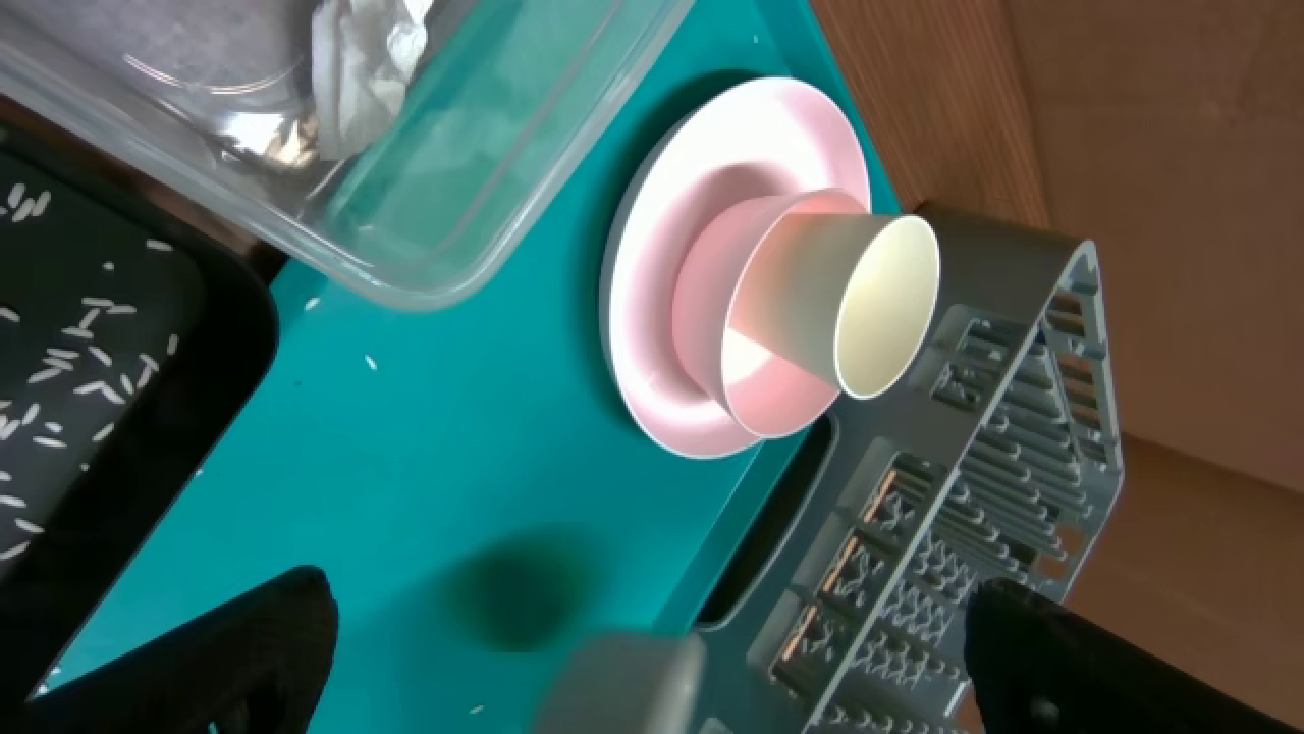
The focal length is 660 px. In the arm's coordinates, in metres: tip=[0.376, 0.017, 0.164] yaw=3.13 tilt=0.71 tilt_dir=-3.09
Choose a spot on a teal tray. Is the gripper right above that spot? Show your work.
Teal tray: at (451, 476)
Going straight down, the gripper lands at: (307, 308)
Error right in the picture: about 0.041 m
Error up in the picture: about -0.082 m
Picture right, in the arm's axes = (cos(yaw), sin(yaw)) = (cos(3.13), sin(3.13)) = (-1.000, 0.012)
Picture up, in the arm's axes = (-sin(yaw), cos(yaw)) = (-0.012, -1.000)
Move = error right * picture right + error up * picture up = 0.041 * (-1.000, 0.012) + (-0.082) * (-0.012, -1.000) = (-0.040, 0.082) m
Target = tip + move = (0.376, 0.017) + (-0.040, 0.082) = (0.336, 0.099) m
Length of the move = sqrt((-0.040)^2 + 0.082^2) = 0.091 m
Lined up (within 0.02 m)? 0.091 >= 0.02, so no
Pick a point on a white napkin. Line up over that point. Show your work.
White napkin: at (369, 31)
Going straight down, the gripper lands at: (307, 308)
Error right in the picture: about 0.020 m
Error up in the picture: about 0.079 m
Picture right, in the arm's axes = (cos(yaw), sin(yaw)) = (cos(3.13), sin(3.13)) = (-1.000, 0.012)
Picture up, in the arm's axes = (-sin(yaw), cos(yaw)) = (-0.012, -1.000)
Move = error right * picture right + error up * picture up = 0.020 * (-1.000, 0.012) + 0.079 * (-0.012, -1.000) = (-0.021, -0.079) m
Target = tip + move = (0.376, 0.017) + (-0.021, -0.079) = (0.355, -0.062) m
Length of the move = sqrt((-0.021)^2 + (-0.079)^2) = 0.082 m
Lined up before the move (within 0.02 m)? 0.082 >= 0.02, so no
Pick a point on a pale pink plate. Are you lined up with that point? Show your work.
Pale pink plate: at (767, 143)
Going straight down, the gripper lands at: (307, 308)
Error right in the picture: about 0.205 m
Error up in the picture: about 0.041 m
Picture right, in the arm's axes = (cos(yaw), sin(yaw)) = (cos(3.13), sin(3.13)) = (-1.000, 0.012)
Picture up, in the arm's axes = (-sin(yaw), cos(yaw)) = (-0.012, -1.000)
Move = error right * picture right + error up * picture up = 0.205 * (-1.000, 0.012) + 0.041 * (-0.012, -1.000) = (-0.205, -0.039) m
Target = tip + move = (0.376, 0.017) + (-0.205, -0.039) = (0.171, -0.022) m
Length of the move = sqrt((-0.205)^2 + (-0.039)^2) = 0.209 m
Lined up (within 0.02 m)? 0.209 >= 0.02, so no
